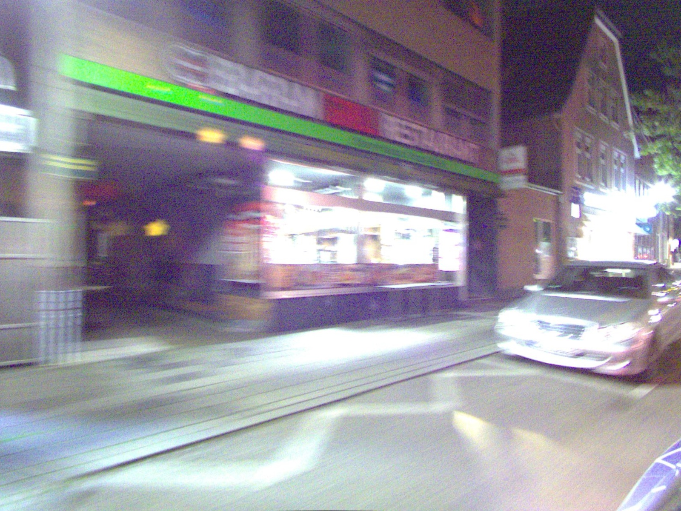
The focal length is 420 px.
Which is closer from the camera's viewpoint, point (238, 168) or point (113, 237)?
point (238, 168)

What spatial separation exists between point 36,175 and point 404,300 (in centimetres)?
940

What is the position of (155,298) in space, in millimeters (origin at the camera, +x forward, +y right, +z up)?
(11561, -5123, -1136)

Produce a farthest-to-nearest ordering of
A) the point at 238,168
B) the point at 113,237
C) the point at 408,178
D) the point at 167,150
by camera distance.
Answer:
1. the point at 113,237
2. the point at 408,178
3. the point at 238,168
4. the point at 167,150

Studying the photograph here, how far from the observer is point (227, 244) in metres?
9.24

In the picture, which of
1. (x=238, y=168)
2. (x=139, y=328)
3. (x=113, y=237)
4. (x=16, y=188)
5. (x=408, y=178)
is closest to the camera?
(x=139, y=328)

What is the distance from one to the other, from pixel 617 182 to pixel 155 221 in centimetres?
2117

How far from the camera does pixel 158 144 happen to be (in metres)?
7.19

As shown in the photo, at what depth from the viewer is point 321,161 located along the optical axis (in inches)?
338

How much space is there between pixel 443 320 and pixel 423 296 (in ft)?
5.35

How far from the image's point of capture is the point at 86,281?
19926 millimetres

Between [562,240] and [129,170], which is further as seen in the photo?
[562,240]

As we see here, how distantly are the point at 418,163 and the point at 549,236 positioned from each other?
9564 mm

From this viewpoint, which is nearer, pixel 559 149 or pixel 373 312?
pixel 373 312

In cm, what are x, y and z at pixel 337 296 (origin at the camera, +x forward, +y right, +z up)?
(897, -6, -84)

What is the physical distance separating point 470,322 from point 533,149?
1178 centimetres

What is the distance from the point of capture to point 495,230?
1339 centimetres

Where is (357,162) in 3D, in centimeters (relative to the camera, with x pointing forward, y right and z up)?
(876, 34, 185)

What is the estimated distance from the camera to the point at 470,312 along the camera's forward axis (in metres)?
10.6

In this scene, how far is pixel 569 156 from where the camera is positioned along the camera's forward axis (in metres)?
17.1

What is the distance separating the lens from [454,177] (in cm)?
1140

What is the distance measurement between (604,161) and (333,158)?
56.1ft

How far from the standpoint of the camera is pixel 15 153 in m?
6.05
